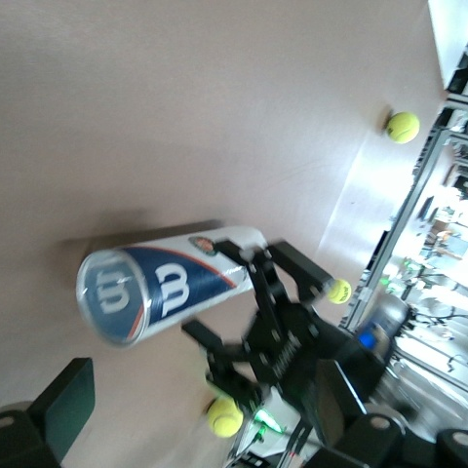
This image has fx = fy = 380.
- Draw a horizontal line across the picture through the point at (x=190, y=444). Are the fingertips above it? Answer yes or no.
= Yes
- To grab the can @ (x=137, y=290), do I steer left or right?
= left
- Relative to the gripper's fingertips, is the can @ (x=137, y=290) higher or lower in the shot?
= Higher
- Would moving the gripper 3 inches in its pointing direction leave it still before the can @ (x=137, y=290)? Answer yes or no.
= Yes
